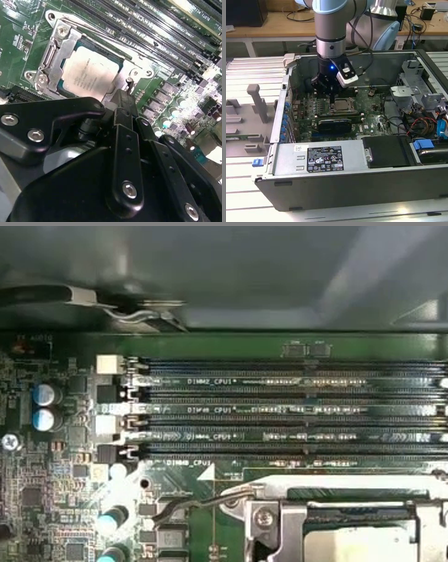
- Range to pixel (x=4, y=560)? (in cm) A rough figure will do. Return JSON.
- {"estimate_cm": 19}
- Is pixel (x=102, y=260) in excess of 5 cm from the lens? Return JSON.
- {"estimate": true}
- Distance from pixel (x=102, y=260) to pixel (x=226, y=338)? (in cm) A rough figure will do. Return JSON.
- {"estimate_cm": 8}
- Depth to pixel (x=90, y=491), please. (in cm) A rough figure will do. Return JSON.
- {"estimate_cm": 19}
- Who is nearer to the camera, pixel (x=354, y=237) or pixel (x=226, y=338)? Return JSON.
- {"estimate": "pixel (x=354, y=237)"}
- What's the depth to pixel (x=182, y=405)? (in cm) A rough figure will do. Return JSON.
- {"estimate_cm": 18}
